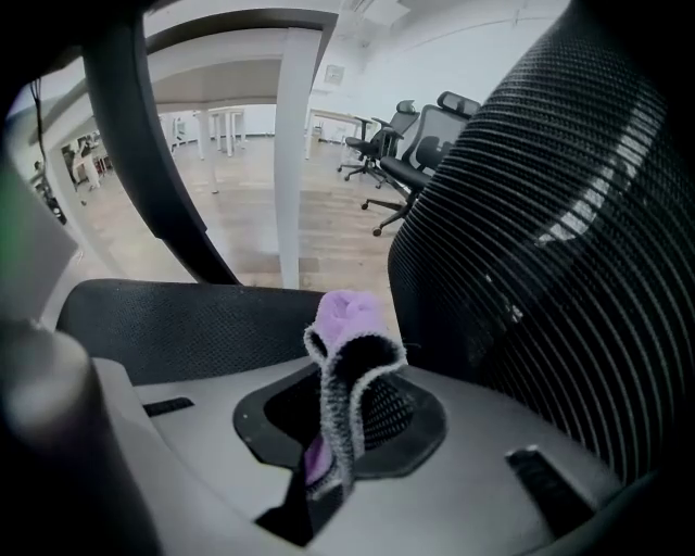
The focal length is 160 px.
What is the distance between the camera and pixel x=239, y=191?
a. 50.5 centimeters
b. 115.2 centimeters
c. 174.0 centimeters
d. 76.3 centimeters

b

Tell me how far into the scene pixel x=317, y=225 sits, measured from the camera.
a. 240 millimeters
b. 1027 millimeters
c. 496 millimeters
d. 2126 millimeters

b

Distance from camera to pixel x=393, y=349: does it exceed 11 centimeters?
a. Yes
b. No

b

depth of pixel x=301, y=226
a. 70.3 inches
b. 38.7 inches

b

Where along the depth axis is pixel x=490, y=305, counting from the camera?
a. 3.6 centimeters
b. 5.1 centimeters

b

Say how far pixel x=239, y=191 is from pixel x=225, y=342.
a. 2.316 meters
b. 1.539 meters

b

